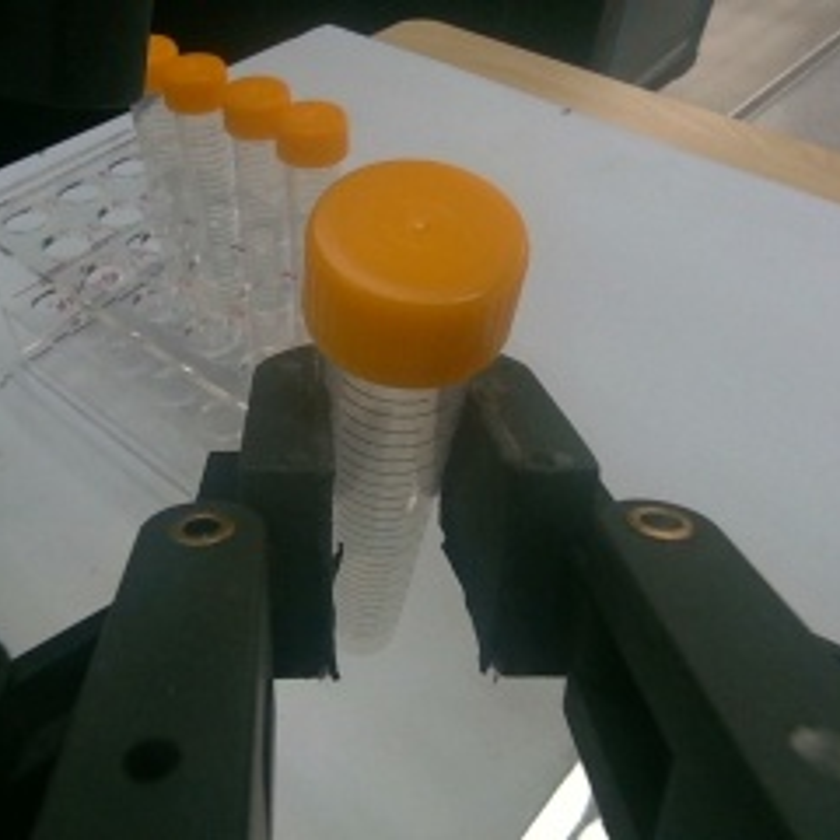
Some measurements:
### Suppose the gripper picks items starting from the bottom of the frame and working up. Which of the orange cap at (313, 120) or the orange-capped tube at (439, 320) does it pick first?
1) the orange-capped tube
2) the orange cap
1

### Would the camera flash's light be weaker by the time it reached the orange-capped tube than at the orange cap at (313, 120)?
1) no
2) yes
1

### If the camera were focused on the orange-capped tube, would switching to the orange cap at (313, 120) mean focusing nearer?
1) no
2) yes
1

